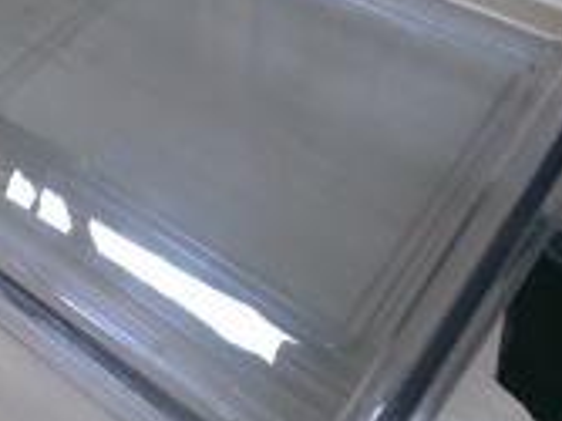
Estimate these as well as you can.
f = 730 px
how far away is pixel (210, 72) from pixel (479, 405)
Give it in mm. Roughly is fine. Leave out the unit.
110
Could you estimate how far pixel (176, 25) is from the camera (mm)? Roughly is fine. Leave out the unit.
218
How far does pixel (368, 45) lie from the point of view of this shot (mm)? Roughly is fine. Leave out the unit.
218
